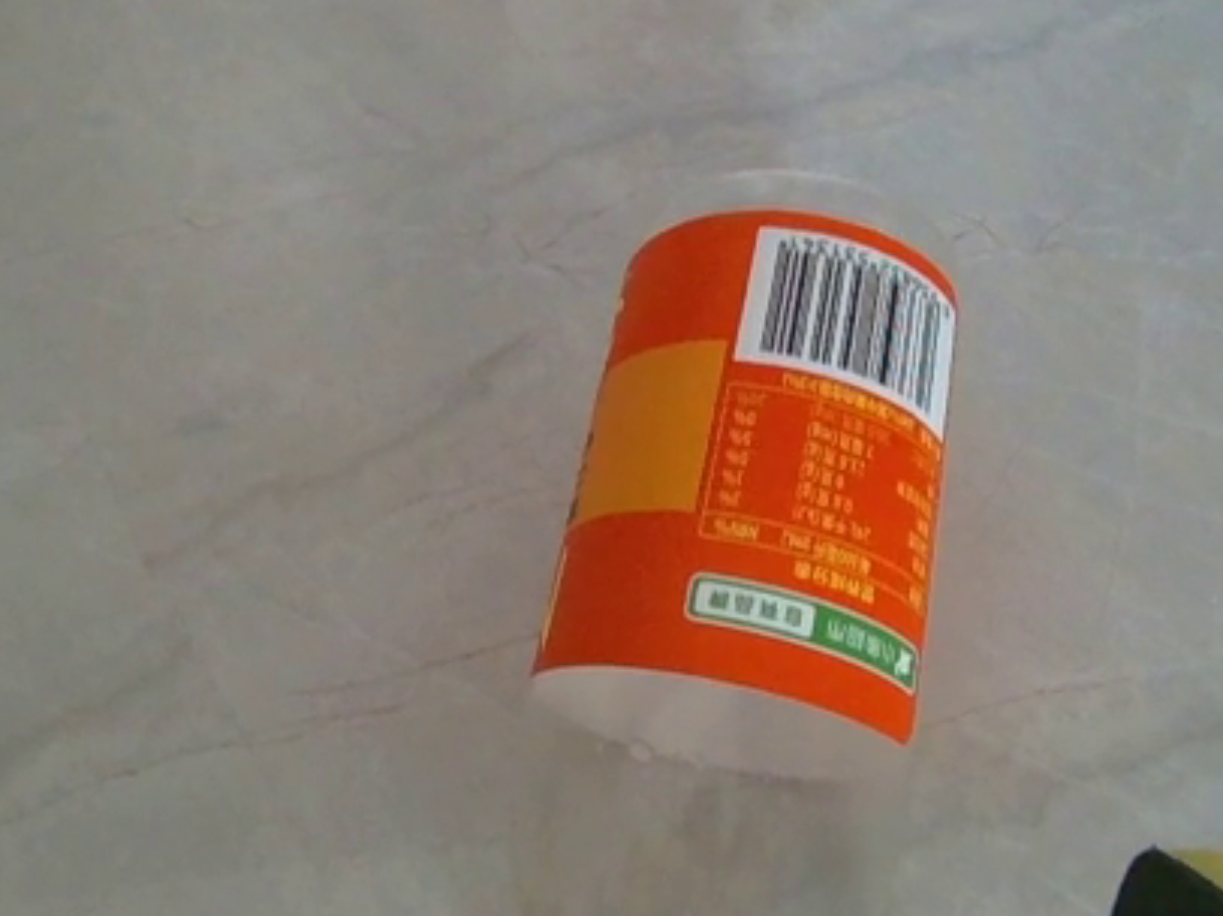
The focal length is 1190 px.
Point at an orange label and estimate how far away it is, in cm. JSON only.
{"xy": [748, 537], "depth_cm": 16.2}
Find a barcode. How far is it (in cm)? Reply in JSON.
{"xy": [835, 305], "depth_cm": 17.6}
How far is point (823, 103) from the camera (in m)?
0.280
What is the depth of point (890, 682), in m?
0.161
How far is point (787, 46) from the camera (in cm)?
29.1
